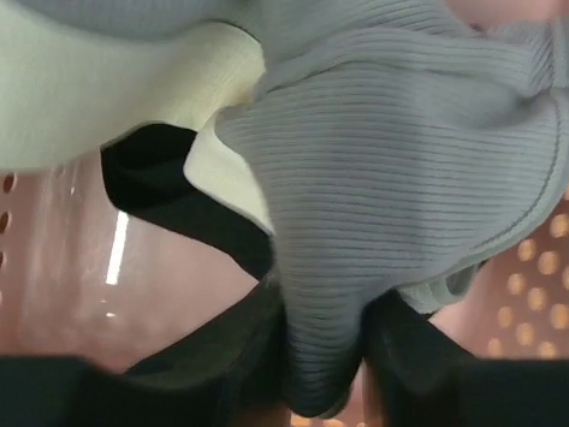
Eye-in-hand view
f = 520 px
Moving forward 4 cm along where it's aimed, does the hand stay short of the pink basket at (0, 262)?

Nope.

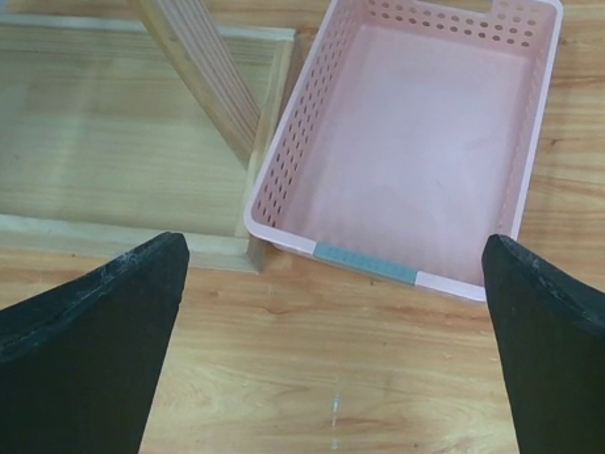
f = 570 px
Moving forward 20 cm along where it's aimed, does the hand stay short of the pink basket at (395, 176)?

Yep.

